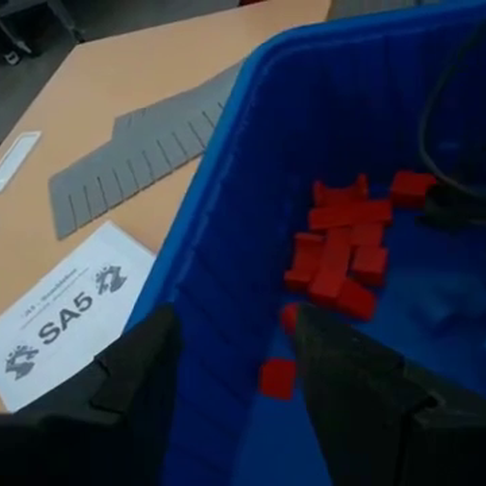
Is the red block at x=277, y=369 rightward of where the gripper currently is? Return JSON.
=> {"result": true}
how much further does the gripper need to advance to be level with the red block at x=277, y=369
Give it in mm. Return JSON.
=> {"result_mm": 270}
